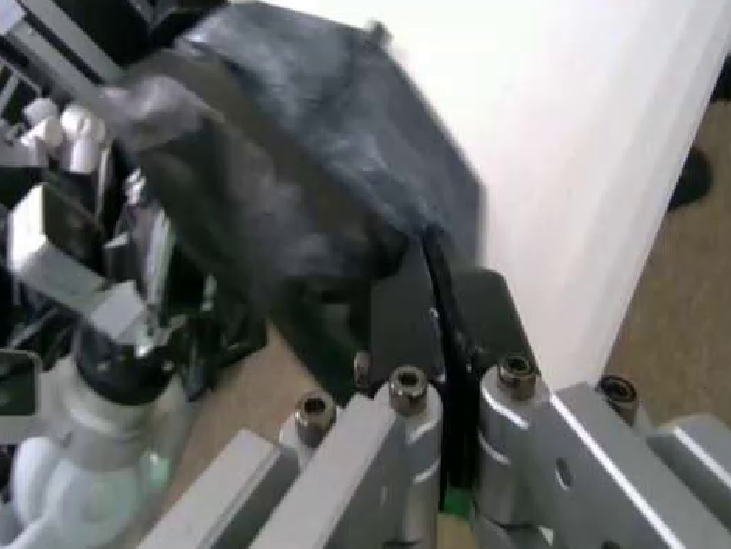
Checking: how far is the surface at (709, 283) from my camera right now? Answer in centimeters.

Roughly 46.3 cm.

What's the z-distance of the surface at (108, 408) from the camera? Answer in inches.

It's 12.5 in away.

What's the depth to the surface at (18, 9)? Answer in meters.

About 0.937 m from the camera.

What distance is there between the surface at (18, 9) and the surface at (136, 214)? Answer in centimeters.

My estimate is 94.9 cm.

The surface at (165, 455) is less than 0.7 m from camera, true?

Yes.

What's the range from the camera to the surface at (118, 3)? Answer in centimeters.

I'd say 108.1 cm.

